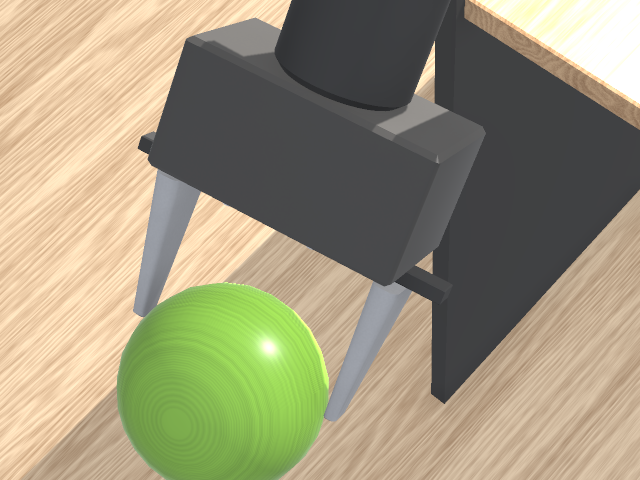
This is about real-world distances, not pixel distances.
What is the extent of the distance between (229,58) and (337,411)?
135mm

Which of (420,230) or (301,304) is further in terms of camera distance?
(301,304)

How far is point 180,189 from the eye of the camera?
53.9 cm

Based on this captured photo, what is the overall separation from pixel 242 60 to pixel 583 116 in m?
1.05

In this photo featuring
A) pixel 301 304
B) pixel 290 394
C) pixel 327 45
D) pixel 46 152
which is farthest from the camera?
pixel 46 152

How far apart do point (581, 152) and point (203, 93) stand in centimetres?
111.4

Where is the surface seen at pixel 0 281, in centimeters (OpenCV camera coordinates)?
(-39.7, 5.2, 185.1)

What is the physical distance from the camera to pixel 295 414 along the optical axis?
1.748ft

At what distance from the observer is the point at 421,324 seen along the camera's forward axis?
1.79 m

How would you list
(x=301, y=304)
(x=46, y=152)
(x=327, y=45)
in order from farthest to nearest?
(x=46, y=152)
(x=301, y=304)
(x=327, y=45)

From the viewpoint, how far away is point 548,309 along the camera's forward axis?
1.79m

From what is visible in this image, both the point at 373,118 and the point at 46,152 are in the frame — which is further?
the point at 46,152

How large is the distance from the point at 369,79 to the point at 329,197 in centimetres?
4.2

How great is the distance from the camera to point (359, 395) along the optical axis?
1.75 metres

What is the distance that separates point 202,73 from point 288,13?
35 mm

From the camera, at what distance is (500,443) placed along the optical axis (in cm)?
170.4

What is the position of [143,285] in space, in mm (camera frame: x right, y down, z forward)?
(-66, 17, 559)

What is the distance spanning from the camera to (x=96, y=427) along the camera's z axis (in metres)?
1.74

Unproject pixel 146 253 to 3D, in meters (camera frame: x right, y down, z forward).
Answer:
(-0.064, 0.005, 0.553)

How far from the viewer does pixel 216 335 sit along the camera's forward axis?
52.7 centimetres

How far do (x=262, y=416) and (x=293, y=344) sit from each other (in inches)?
1.15

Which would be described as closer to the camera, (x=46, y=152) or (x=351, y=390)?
(x=351, y=390)

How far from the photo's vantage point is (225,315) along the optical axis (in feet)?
1.75
